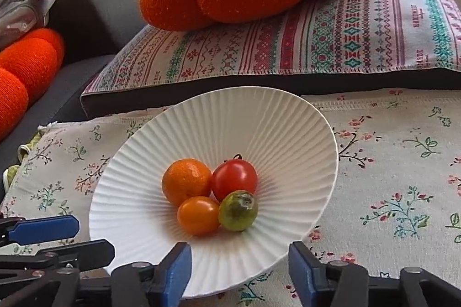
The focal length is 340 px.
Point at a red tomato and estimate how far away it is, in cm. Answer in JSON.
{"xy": [235, 174], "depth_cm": 26.5}
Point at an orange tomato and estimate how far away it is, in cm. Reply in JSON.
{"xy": [197, 215], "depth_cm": 25.8}
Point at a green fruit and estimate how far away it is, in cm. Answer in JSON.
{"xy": [238, 209], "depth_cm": 23.9}
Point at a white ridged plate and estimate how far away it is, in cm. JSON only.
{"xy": [276, 131], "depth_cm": 29.5}
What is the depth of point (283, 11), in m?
0.351
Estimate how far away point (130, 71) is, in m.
0.450
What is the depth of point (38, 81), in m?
0.519
